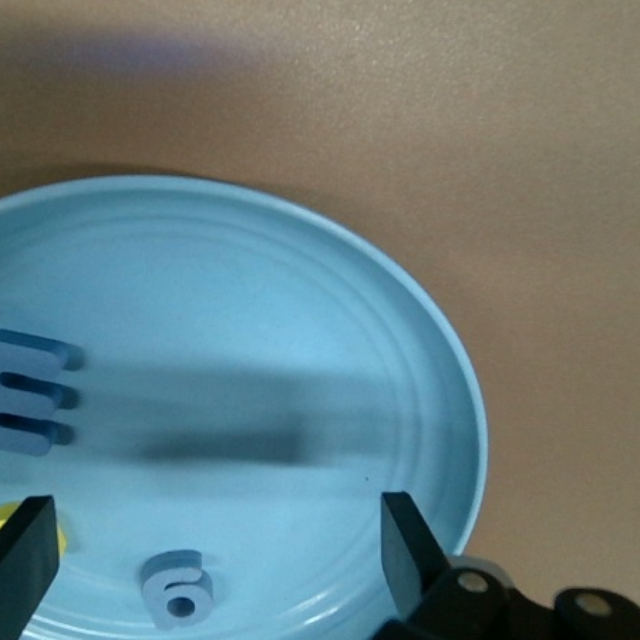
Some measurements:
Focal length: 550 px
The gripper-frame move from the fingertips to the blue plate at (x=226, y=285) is 0.002 m to the right, 0.064 m up and 0.002 m forward.
